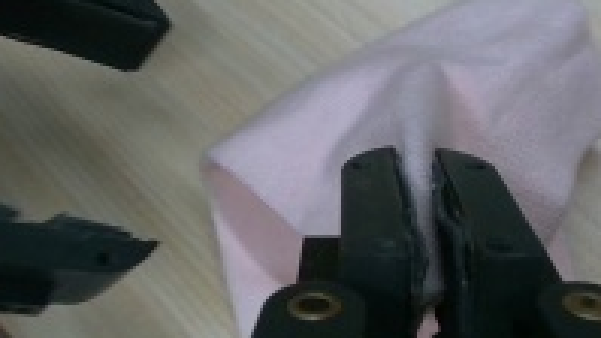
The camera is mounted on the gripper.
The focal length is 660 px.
spatial distance the small pink sock near (502, 89) to the point at (77, 76) ... 0.134 m.
the point at (499, 49) depth (from camera) ... 0.118 m.
depth to the small pink sock near (502, 89) ... 0.111 m.
the point at (496, 110) / the point at (67, 233) distance ... 0.085 m.
straight-line distance the point at (433, 230) to the point at (131, 251) ... 0.071 m.
range to the point at (67, 233) ... 0.133 m.
